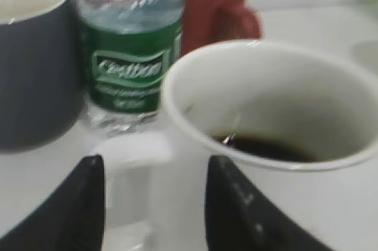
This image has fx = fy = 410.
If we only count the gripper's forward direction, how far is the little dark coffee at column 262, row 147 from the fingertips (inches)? 3.1 inches
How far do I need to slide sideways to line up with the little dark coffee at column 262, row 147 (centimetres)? Right: 5.5 centimetres
